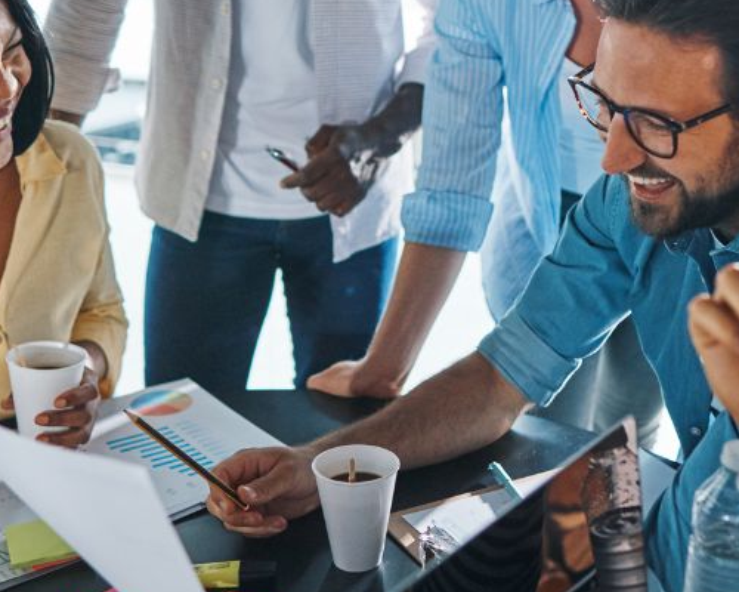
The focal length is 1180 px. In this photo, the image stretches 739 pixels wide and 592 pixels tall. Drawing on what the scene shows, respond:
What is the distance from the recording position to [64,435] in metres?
1.43

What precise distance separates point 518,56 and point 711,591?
1.15m

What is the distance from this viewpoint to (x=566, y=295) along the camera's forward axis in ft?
5.14

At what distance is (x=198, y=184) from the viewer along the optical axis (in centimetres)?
221

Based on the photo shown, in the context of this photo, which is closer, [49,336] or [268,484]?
[268,484]

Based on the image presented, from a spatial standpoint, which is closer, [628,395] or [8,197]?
[8,197]

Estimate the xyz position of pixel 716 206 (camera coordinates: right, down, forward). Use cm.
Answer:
(41, -11, 137)

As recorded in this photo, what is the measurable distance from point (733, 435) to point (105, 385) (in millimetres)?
938

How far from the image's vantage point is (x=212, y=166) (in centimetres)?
220

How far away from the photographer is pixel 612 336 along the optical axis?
6.80 ft

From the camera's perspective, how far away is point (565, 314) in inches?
61.4

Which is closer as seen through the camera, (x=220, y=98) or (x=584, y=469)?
(x=584, y=469)

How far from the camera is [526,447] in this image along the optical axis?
1.47m

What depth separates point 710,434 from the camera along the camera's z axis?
48.3 inches

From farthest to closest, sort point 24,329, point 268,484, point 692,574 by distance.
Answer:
point 24,329 > point 268,484 > point 692,574

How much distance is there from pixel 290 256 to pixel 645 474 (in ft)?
3.43

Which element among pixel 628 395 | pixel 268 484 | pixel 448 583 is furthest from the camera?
pixel 628 395

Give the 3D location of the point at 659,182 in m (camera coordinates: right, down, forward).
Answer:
(0.35, -0.13, 1.38)

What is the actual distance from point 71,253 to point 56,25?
24.4 inches

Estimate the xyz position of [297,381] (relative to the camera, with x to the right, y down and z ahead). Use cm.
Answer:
(-14, 17, 235)

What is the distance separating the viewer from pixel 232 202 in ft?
7.33

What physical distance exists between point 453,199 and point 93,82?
752 millimetres

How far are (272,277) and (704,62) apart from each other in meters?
1.18
